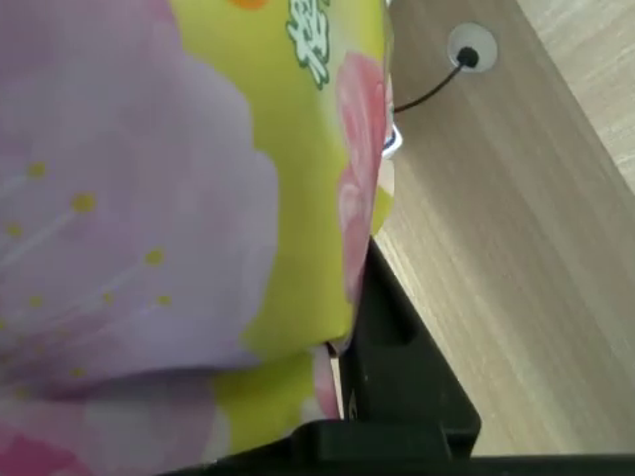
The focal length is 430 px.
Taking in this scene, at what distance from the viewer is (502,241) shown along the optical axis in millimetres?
476

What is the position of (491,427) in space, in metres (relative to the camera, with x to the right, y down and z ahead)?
(0.171, 0.189, 0.446)

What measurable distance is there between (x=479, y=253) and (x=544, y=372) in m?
0.138

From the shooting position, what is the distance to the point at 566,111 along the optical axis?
509mm

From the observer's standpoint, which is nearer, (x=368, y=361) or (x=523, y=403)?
(x=368, y=361)

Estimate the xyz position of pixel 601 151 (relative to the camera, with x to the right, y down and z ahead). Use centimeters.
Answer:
(30.7, -9.4, 49.8)

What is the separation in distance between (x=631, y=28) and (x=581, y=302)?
0.876ft

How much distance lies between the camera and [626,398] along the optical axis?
48.1cm

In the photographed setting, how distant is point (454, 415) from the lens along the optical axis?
73mm

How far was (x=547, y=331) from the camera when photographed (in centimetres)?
47.3

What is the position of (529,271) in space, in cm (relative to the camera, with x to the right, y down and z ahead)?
(22.2, 3.6, 47.8)

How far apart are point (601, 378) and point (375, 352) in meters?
0.505

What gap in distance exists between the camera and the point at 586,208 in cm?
49.8

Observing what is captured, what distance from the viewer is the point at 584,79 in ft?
1.564

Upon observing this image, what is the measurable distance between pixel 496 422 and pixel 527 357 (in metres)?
0.073

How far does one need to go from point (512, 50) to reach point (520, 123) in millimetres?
85

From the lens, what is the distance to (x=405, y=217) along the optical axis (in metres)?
0.457

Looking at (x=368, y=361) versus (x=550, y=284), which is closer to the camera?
(x=368, y=361)

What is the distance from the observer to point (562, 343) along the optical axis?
475 millimetres

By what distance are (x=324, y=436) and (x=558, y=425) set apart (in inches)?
19.52
